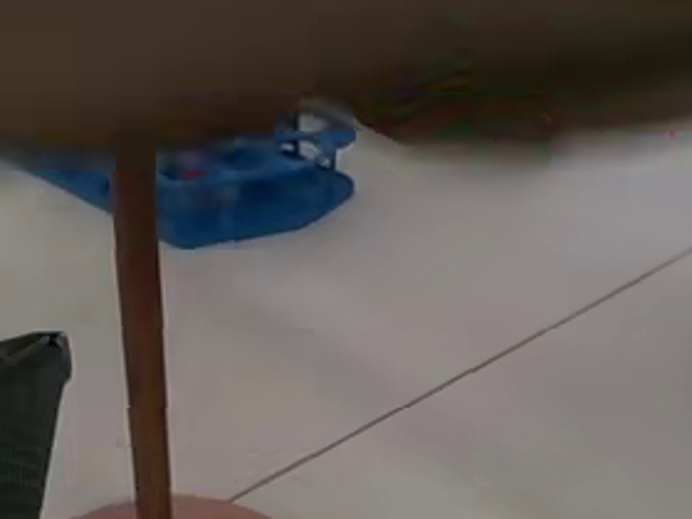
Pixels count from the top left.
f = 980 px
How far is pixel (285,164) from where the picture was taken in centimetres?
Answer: 60.4
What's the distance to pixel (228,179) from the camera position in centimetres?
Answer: 58.1
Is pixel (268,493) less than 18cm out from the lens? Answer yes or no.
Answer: no
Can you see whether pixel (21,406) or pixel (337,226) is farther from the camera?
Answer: pixel (337,226)
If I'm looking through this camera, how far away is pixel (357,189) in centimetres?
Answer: 65.7
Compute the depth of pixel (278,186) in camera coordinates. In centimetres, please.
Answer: 60.6
